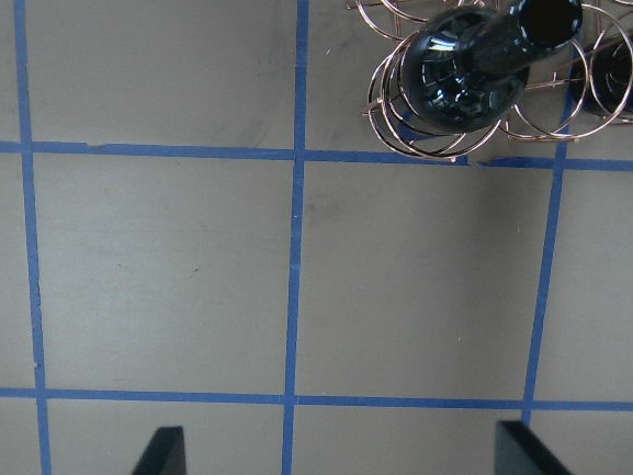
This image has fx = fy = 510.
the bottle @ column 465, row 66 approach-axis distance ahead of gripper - 11.9 cm
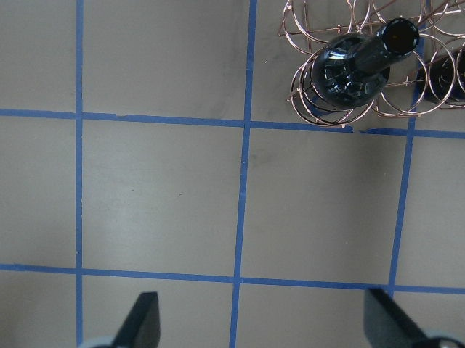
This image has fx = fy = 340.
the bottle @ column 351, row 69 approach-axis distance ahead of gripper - 14.9 cm
